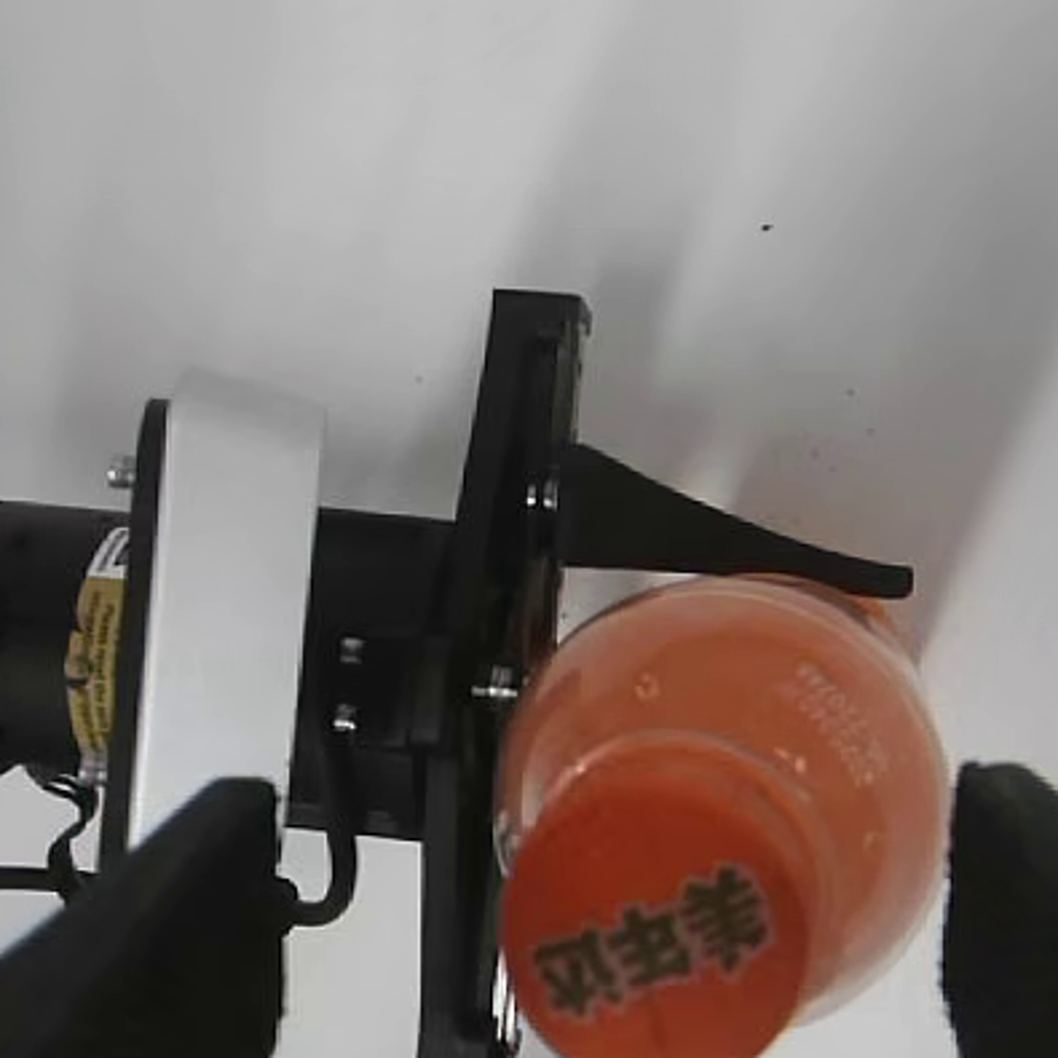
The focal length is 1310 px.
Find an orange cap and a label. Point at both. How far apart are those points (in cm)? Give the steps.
Orange cap: at (657, 912), depth ≈ 11.5 cm
Label: at (92, 657), depth ≈ 25.4 cm
Difference in the image plane ≈ 10.7 cm
Depth difference = 25.4 - 11.5 = 13.9 cm
Straight-line distance = sqrt(difference in the image plane^2 + depth difference^2) = sqrt(10.7^2 + 13.9^2) = 17.5 cm
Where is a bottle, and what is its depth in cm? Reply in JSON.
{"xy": [727, 791], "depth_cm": 12.1}
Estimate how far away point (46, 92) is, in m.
0.383
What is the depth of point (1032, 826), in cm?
10.3
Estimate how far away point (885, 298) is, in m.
0.338
